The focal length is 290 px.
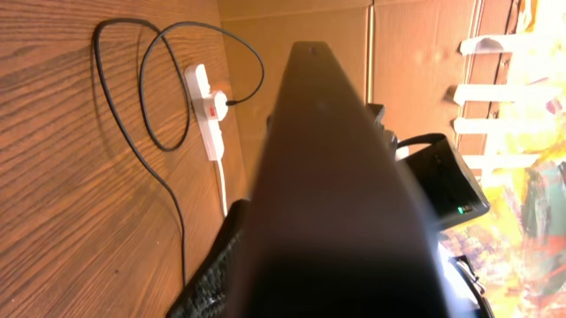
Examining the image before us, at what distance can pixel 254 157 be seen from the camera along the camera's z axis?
1.008 metres

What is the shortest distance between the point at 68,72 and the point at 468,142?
43.23 inches

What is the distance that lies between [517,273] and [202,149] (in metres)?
1.434

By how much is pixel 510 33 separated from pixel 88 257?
1.117 meters

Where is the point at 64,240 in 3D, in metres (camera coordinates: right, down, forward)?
(-0.187, 0.069, 0.243)

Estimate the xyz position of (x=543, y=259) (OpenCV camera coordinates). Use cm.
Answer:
(109.0, 41.7, 119.4)

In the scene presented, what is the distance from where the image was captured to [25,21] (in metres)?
0.224

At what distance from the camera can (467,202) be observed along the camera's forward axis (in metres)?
0.194

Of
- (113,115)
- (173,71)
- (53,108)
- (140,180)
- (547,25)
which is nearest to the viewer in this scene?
(53,108)

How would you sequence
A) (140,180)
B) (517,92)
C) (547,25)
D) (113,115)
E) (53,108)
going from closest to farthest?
1. (53,108)
2. (113,115)
3. (140,180)
4. (547,25)
5. (517,92)

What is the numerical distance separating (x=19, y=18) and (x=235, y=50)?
69.1cm

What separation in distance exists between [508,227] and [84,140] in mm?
1417

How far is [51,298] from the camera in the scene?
227 mm

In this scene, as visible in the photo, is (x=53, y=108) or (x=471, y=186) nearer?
(x=471, y=186)

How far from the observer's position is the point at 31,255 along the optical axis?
0.700ft

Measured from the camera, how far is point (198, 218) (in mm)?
547

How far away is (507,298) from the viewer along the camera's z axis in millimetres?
1295

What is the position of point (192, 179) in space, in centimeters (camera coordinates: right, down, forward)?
(-17.1, 3.7, 53.7)

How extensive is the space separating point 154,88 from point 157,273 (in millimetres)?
261

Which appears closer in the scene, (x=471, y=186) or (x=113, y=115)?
(x=471, y=186)

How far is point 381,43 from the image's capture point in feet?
2.790

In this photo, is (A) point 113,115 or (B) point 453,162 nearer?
(B) point 453,162

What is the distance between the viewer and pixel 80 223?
0.862 feet
